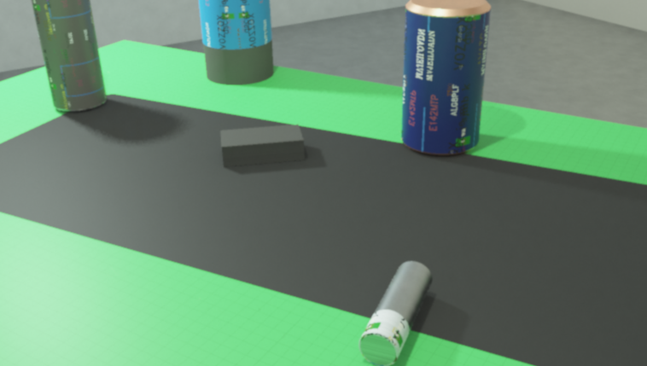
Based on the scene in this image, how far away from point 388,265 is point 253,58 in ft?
1.241

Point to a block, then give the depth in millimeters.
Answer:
[262,145], 570 millimeters

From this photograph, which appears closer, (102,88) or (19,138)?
(19,138)

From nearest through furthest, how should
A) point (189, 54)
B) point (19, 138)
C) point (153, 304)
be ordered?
point (153, 304), point (19, 138), point (189, 54)

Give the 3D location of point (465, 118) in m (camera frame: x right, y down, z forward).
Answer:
(0.115, -0.052, 0.566)

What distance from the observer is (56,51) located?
0.660m

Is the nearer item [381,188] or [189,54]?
[381,188]

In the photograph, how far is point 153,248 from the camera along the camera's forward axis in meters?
0.464

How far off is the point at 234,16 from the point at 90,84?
16.1 cm

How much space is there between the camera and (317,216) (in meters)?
0.498

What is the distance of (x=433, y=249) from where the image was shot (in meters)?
0.456

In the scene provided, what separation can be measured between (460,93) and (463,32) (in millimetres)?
48

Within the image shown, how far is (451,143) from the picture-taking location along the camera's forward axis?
57.2 cm

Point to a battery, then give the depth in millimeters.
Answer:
(395, 314), 364 millimeters

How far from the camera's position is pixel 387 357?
354mm

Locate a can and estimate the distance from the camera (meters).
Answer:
[444, 72], 0.545 meters

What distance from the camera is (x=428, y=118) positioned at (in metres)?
0.566

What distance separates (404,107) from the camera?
0.586 m

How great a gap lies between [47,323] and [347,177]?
9.88 inches

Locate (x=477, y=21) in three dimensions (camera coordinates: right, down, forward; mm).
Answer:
(117, -122, 532)
